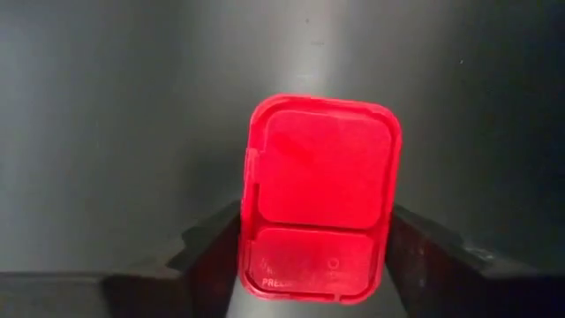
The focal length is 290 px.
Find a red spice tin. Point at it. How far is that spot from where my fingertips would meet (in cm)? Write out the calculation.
Where the fingertips would meet: at (311, 211), depth ≈ 11.0 cm
Red spice tin: at (320, 199), depth ≈ 8.8 cm
Forward = object depth - fingertip depth = 8.8 - 11.0 = -2.2 cm
Right of the fingertips ≈ 0.1 cm
Down from the fingertips ≈ -0.8 cm
Total distance = √(forward² + right² + down²) = √((-2.2)² + 0.1² + (-0.8)²) = 2.3 cm
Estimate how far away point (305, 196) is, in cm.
8.8
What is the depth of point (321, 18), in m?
0.162
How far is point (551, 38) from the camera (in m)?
0.175
